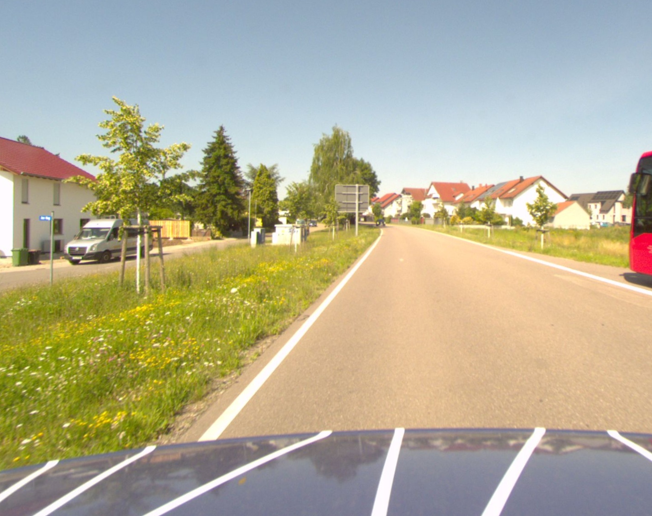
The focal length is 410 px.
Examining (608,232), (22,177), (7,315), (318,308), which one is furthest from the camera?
(608,232)

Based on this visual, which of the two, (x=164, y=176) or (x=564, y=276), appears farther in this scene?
(x=564, y=276)

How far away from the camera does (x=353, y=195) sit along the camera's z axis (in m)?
37.5

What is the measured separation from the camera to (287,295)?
963 cm

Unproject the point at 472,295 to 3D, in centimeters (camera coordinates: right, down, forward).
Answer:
(313, 79, 843)

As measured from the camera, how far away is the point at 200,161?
5196 cm

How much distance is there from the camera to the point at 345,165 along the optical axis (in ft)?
211

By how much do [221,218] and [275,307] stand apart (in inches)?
1845

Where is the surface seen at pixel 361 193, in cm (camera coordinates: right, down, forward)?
(351, -584, 3731)

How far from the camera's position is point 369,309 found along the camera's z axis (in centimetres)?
778

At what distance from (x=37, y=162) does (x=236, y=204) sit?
903 inches

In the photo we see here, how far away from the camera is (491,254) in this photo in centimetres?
1744

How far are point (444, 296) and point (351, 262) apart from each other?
720cm

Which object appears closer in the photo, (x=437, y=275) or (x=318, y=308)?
(x=318, y=308)

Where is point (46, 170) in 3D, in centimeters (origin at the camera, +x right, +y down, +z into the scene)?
(-1850, -615, 3182)

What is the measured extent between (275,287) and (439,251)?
11.5 metres

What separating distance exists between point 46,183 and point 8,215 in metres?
3.88

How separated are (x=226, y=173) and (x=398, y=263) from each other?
41691 mm

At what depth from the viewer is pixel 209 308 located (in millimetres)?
7932

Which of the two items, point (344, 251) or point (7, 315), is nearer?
point (7, 315)

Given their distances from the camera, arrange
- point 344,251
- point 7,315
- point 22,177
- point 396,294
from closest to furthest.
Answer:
point 396,294 → point 7,315 → point 344,251 → point 22,177

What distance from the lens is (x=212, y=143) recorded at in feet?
173

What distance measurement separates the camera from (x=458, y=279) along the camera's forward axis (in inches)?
422
